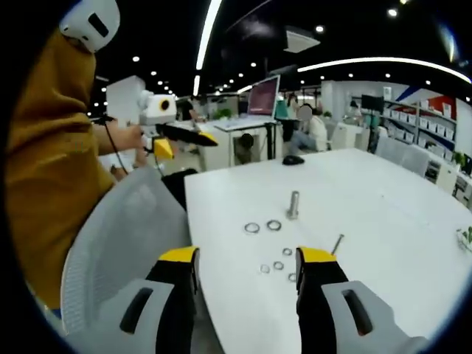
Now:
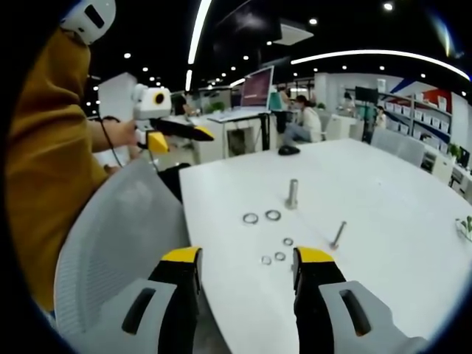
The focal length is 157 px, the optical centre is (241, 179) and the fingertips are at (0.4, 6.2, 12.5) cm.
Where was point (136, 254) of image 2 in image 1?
[139, 258]
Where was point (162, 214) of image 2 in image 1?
[166, 221]
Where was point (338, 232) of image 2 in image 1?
[336, 244]
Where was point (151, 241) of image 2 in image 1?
[154, 246]
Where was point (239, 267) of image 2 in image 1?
[238, 274]
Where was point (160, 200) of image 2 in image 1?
[164, 207]
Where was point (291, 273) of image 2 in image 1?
[289, 281]
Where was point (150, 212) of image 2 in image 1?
[154, 216]
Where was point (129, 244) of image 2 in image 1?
[134, 250]
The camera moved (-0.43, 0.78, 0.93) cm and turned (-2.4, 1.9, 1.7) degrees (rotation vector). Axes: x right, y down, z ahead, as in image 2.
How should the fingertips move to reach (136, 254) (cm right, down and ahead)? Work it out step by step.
Match in image 1: (139, 258)
Lens distortion: too large to triangulate
Depth by eye ≈ 15.9 cm
Right of the camera ≈ -14.1 cm
Down from the camera ≈ 10.1 cm
From the fingertips = (right, down, depth) - fingertips = (-14.1, 10.1, 15.9) - (0.4, 6.2, 12.5) = (-14.5, 3.9, 3.4) cm
Would the fingertips close on that exact spot? no
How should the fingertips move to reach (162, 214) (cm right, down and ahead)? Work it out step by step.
Match in image 1: (166, 221)
Lens distortion: too large to triangulate
Depth by eye ≈ 28.3 cm
Right of the camera ≈ -15.9 cm
Down from the camera ≈ 7.1 cm
From the fingertips = (right, down, depth) - fingertips = (-15.9, 7.1, 28.3) - (0.4, 6.2, 12.5) = (-16.3, 0.9, 15.8) cm
Would the fingertips close on that exact spot? no
